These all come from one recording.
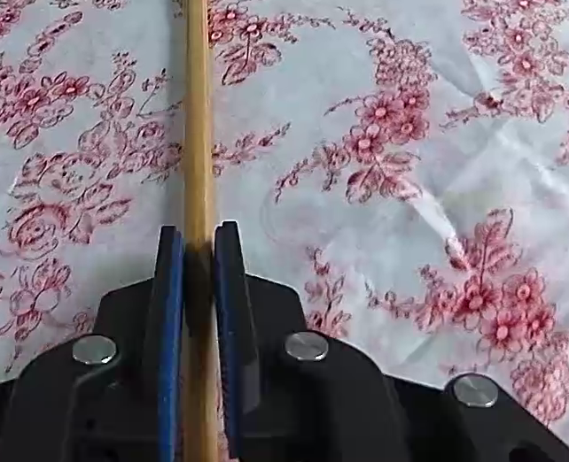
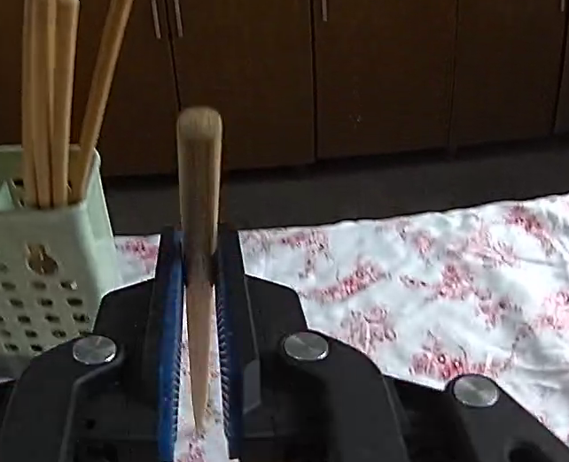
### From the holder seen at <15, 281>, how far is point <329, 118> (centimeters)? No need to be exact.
133

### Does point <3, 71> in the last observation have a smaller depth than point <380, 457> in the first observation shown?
no

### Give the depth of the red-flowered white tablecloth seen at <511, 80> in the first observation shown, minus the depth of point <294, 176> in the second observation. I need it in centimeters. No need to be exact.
-150

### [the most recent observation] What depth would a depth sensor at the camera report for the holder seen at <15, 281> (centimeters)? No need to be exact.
27

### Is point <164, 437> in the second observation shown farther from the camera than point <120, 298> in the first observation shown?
no

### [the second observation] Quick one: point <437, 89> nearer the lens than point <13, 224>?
no

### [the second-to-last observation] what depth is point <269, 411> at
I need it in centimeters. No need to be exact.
8

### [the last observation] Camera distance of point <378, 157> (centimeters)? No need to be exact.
171

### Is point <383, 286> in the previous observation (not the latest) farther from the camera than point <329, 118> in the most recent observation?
no

